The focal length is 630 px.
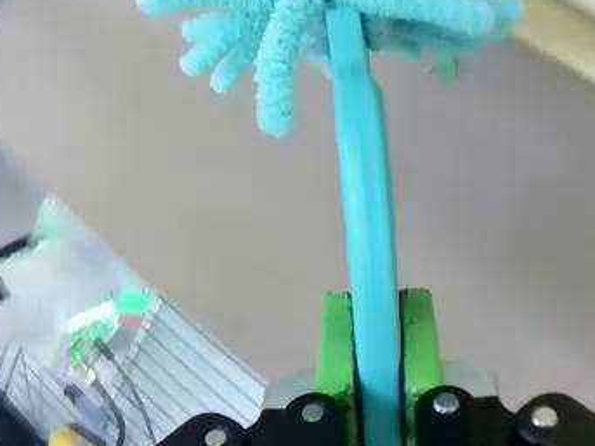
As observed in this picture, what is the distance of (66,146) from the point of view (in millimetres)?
668

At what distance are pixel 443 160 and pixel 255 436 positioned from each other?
41.5 centimetres

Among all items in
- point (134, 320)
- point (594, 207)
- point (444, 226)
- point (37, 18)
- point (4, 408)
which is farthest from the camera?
point (4, 408)

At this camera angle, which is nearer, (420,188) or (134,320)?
(420,188)

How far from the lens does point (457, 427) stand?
0.102 meters

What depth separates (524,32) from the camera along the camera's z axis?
0.992 feet

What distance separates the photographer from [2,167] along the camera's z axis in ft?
6.554

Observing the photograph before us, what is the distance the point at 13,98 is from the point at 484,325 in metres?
0.589

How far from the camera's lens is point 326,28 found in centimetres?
12.7

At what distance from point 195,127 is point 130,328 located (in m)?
0.367

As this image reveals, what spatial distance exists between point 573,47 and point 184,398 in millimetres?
698

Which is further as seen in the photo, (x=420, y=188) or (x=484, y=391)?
(x=420, y=188)

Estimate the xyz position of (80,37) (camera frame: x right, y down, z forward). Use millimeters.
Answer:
(-241, -201, 640)

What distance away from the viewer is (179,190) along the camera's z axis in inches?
23.96

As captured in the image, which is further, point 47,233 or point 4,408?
point 4,408

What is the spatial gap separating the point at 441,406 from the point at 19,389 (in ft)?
3.399

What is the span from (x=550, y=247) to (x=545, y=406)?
15.56 inches

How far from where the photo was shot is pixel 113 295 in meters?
0.830

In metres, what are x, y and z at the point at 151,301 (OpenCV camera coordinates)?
(-0.196, 0.107, 0.824)

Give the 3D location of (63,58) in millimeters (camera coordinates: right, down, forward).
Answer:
(-266, -181, 654)

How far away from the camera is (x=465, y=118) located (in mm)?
480

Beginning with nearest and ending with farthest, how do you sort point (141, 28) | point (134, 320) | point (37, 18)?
1. point (141, 28)
2. point (37, 18)
3. point (134, 320)

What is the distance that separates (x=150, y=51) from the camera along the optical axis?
0.601 m
